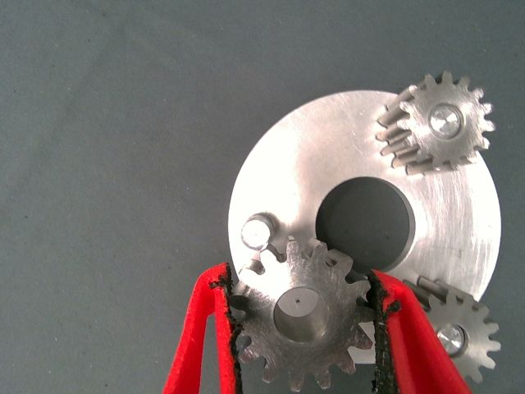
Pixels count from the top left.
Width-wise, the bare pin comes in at 1.2 centimetres.
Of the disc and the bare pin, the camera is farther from the disc.
